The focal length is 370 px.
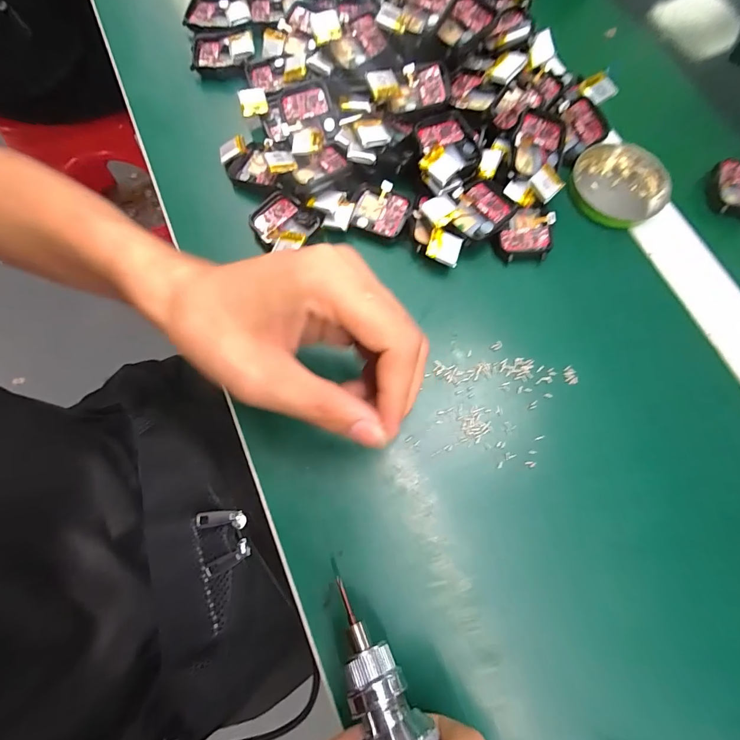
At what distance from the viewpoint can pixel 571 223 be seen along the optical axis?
10.38 inches

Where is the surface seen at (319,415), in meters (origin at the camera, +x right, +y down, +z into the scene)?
(-0.021, 0.019, 0.153)

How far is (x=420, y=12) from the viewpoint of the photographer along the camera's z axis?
0.258m

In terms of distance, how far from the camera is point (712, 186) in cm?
27.4

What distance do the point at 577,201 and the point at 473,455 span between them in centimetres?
19.6

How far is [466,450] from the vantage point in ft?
0.731

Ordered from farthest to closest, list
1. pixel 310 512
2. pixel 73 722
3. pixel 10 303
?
pixel 10 303 → pixel 73 722 → pixel 310 512

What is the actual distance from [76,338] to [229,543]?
1.958ft

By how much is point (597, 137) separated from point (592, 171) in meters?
0.026

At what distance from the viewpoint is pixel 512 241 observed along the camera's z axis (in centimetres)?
25.5

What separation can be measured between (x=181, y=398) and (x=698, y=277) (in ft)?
1.442

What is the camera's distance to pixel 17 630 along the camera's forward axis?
8.87 inches

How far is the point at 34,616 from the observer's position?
239mm

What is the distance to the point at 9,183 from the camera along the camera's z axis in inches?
8.47

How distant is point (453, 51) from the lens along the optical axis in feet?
0.851

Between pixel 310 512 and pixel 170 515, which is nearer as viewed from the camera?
pixel 310 512

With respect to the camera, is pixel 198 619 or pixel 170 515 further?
pixel 170 515

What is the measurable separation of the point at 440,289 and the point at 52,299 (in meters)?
0.711

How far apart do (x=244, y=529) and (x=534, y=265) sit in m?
0.296

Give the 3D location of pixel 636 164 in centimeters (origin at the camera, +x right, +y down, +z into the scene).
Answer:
(19.8, -15.2, 28.0)

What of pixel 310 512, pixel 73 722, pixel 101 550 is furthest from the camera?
pixel 101 550

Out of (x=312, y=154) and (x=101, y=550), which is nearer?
(x=312, y=154)

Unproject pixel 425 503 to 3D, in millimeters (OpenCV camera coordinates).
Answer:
(32, 78, 216)
